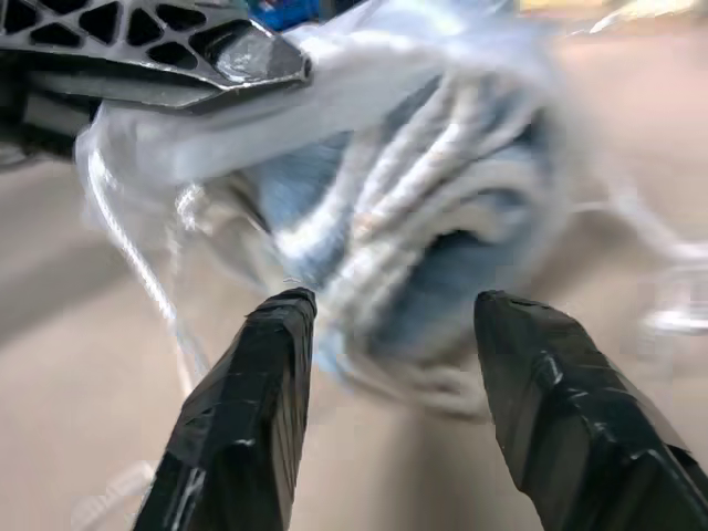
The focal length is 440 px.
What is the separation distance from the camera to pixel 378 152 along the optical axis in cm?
10.1

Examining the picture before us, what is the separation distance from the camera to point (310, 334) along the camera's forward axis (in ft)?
0.30

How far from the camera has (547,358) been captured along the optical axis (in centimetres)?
6.6

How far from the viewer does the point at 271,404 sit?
61 mm

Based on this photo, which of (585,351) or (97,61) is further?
(97,61)

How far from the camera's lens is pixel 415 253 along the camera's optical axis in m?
0.11

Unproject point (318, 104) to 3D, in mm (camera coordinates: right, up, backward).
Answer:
(-7, 37, -99)

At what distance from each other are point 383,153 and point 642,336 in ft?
0.29

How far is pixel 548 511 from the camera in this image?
0.07 metres

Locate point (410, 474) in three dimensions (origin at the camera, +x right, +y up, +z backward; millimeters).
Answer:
(15, -51, -108)

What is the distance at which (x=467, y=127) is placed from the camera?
0.10m

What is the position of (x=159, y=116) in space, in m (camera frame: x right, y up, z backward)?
(-0.045, 0.035, -0.102)

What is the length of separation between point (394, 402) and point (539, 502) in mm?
55

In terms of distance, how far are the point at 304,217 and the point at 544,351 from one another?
6.5cm

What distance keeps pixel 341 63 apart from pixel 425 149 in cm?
2.6

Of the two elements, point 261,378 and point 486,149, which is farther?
point 486,149

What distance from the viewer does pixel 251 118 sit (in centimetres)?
10.0

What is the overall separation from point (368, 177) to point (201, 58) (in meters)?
0.04

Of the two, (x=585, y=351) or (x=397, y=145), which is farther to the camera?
(x=397, y=145)

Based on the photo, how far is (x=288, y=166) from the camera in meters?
0.11
